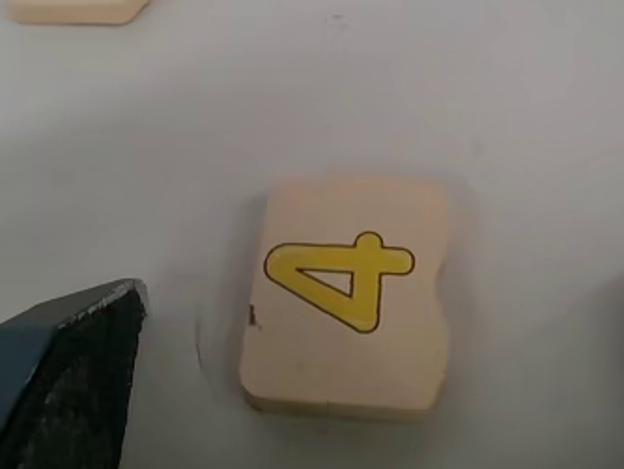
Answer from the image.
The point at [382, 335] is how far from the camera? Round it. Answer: About 10 centimeters
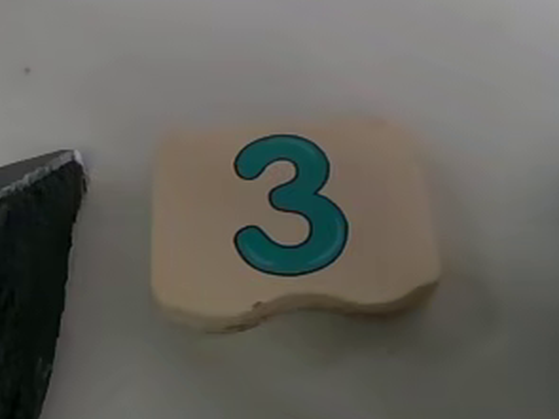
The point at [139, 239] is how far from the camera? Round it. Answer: About 10 centimeters
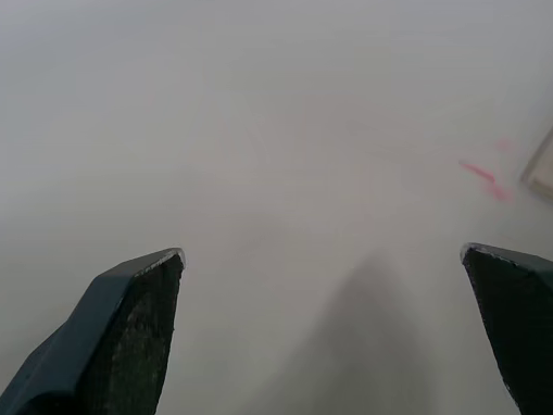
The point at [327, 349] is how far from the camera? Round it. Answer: About 12 centimeters
